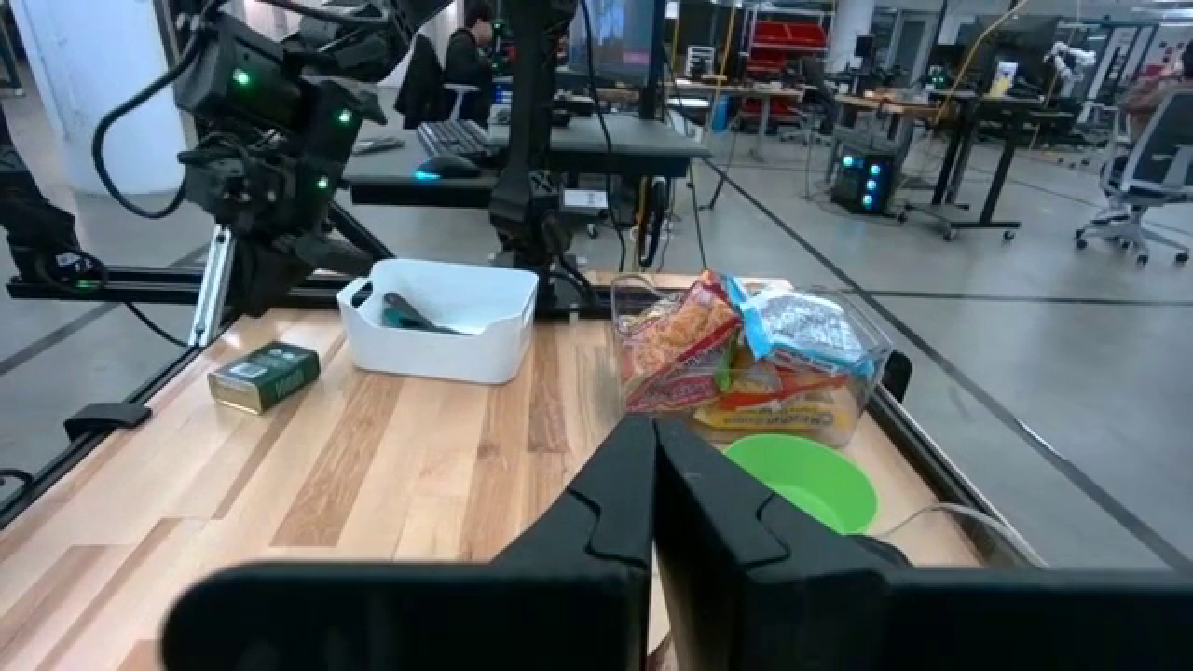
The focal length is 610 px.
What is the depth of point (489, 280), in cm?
71.7
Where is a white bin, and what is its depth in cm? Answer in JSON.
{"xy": [474, 299], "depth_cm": 72.4}
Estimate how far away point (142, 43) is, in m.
3.253
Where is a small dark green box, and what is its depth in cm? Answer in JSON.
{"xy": [250, 384], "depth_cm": 55.5}
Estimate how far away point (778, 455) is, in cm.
50.8
